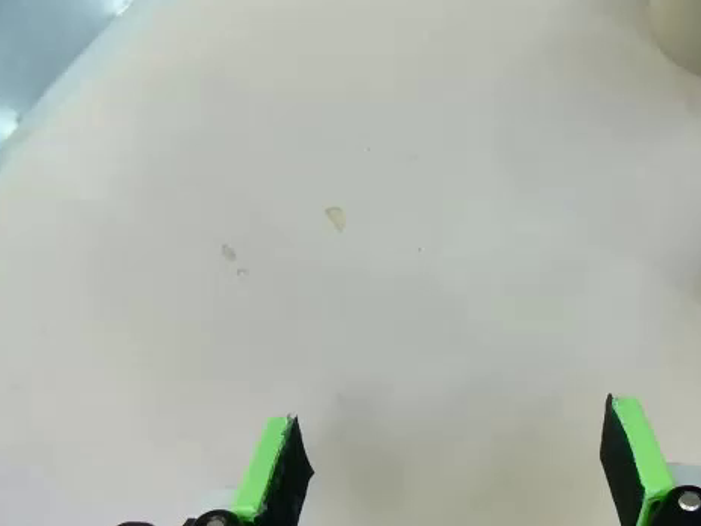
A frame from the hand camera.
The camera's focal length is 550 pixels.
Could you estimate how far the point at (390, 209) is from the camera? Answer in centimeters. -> 26 centimeters
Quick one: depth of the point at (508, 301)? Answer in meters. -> 0.24 meters
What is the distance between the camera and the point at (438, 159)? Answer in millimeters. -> 252 millimeters
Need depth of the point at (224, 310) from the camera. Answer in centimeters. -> 27 centimeters
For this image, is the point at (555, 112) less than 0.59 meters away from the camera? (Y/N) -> Y
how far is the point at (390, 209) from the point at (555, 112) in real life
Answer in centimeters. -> 9 centimeters
